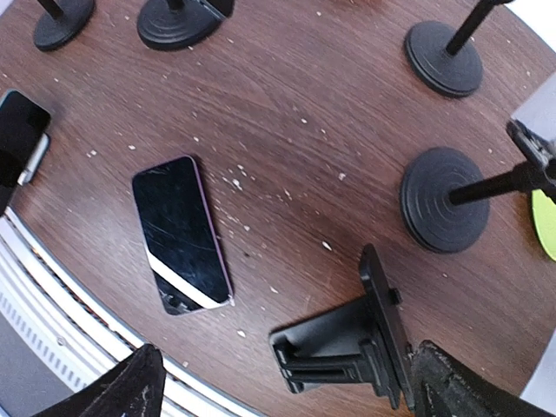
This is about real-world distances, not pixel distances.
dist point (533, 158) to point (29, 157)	44.9cm
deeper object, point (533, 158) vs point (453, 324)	point (453, 324)
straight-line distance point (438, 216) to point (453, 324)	12.4cm
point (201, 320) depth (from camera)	26.2cm
